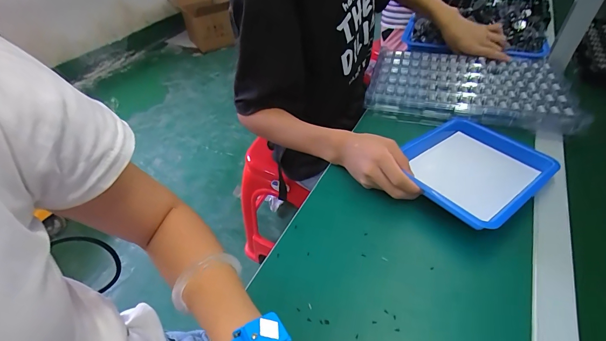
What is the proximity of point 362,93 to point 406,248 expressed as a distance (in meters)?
0.511

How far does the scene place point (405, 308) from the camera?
1.160ft

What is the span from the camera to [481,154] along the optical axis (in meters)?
0.515

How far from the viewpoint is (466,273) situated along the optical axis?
1.217 feet

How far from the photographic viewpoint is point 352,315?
1.144 ft

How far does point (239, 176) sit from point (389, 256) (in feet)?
3.604

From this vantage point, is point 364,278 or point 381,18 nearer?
point 364,278

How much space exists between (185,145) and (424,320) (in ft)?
4.982

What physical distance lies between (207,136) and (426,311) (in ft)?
4.953

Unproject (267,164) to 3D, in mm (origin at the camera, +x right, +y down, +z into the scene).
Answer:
(-99, -17, 870)

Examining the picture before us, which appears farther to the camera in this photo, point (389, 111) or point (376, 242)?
point (389, 111)

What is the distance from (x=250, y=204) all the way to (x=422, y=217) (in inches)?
25.98

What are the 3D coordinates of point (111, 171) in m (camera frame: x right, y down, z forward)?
(-0.139, 0.001, 0.227)

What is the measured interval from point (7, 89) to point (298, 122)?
41.3 centimetres

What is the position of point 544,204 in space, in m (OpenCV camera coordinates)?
(0.330, 0.046, 0.430)

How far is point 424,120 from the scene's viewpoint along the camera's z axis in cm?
58.9

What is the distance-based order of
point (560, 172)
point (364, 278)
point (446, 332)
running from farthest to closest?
point (560, 172)
point (364, 278)
point (446, 332)

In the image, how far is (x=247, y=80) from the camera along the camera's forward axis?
0.570 m

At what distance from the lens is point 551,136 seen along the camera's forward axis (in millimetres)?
546

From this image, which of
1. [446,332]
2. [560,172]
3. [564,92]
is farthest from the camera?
[564,92]

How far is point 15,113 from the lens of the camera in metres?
0.170

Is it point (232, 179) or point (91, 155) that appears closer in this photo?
point (91, 155)

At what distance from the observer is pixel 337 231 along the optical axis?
0.430m
